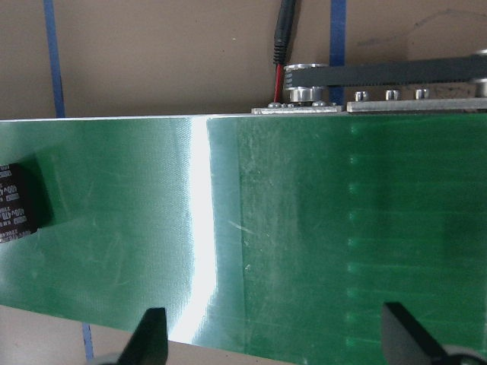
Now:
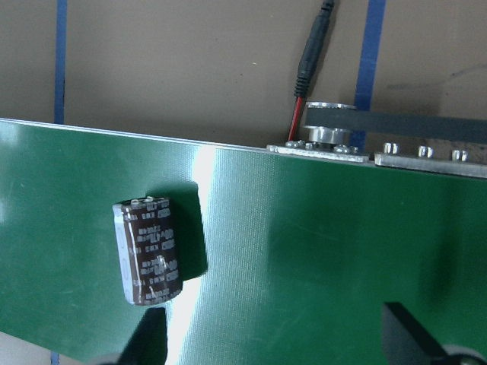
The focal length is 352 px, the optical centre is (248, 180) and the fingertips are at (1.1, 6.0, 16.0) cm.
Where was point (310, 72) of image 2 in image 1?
[286, 40]
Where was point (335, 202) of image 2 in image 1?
[317, 152]
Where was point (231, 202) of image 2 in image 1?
[224, 167]
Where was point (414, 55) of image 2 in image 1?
[378, 11]
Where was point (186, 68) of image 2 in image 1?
[171, 51]
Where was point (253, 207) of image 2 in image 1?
[245, 169]
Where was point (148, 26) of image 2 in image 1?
[130, 17]
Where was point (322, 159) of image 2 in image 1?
[300, 114]
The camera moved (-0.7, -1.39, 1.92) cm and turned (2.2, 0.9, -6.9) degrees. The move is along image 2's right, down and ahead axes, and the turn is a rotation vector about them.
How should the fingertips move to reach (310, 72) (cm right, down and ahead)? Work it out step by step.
In image 1: (286, 40)
Lens distortion: small
Without the rotation = (286, 40) rotated by (-2.2, -0.9, 6.9) degrees = (295, 61)
Shift in x = 295 - 310 = -15 px
Pixels from centre = 295 - 248 = 47 px
Depth = (focal length × move right - pixels from centre × move ahead) / shift = (352 × (-0.7) - 47 × 1.92) / (-15) = (-246.4 - 90.24) / (-15) = -336.64 / (-15) = 22.4 cm
Right of the camera = (x - centre x) × depth / focal length = (310 - 248) × 22.4 / 352 = 3.9 cm
Down from the camera = (y - centre y) × depth / focal length = (72 - 180) × 22.4 / 352 = -6.9 cm
From the fingertips = (right, down, depth) - fingertips = (3.9, -6.9, 22.4) - (1.1, 6.0, 16.0) = (2.8, -12.9, 6.4) cm
Between the fingers? no
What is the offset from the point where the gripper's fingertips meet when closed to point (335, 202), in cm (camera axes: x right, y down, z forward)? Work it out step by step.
In image 1: (317, 152)
Lens distortion: small
Without the rotation = (317, 152) rotated by (-2.2, -0.9, 6.9) degrees = (313, 174)
Shift in y = 174 - 202 = -28 px
Pixels from centre = 174 - 180 = -6 px
Depth = (focal length × move down - pixels from centre × move ahead) / shift = (352 × (-1.39) - (-6) × 1.92) / (-28) = (-489.28 - (-11.52)) / (-28) = -477.76 / (-28) = 17.1 cm
Right of the camera = (x - centre x) × depth / focal length = (335 - 248) × 17.1 / 352 = 4.2 cm
Down from the camera = (y - centre y) × depth / focal length = (202 - 180) × 17.1 / 352 = 1.1 cm
From the fingertips = (right, down, depth) - fingertips = (4.2, 1.1, 17.1) - (1.1, 6.0, 16.0) = (3.1, -4.9, 1.1) cm
Between the fingers? no
